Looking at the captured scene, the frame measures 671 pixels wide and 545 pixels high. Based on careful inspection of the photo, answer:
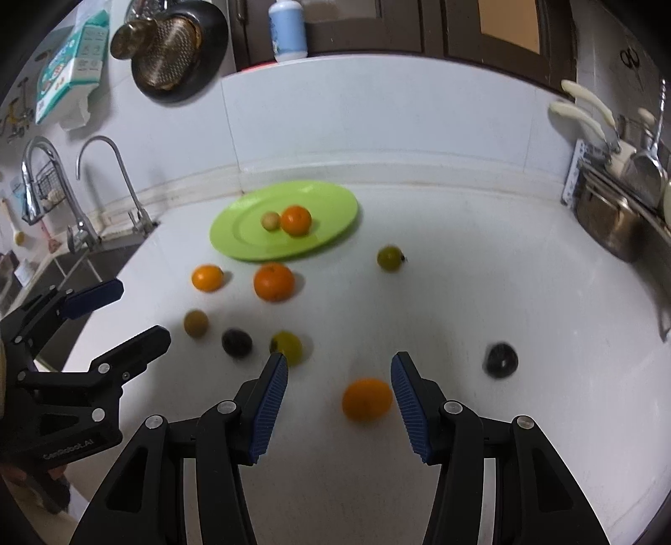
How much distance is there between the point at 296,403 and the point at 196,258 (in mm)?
259

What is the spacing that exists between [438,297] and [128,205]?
28.64 inches

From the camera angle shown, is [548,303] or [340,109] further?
[340,109]

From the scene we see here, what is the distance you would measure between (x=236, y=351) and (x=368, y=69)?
44.4 cm

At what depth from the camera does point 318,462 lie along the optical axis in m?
0.15

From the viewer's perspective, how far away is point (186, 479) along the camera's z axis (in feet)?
0.43

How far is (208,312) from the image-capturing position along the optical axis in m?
0.25

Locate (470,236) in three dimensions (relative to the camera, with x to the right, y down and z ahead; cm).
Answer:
(18.1, -7.1, 31.8)

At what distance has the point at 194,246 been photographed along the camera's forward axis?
352 millimetres

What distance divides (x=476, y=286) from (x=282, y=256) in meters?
0.23

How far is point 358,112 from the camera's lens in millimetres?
366

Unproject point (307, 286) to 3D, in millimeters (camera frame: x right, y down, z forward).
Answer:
(-33, -1, 269)

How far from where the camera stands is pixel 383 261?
0.880ft

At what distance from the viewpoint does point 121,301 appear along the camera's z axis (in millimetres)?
277

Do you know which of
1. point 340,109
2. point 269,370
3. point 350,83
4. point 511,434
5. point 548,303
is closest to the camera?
point 511,434

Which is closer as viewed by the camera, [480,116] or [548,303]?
[548,303]

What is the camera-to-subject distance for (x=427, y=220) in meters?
0.35
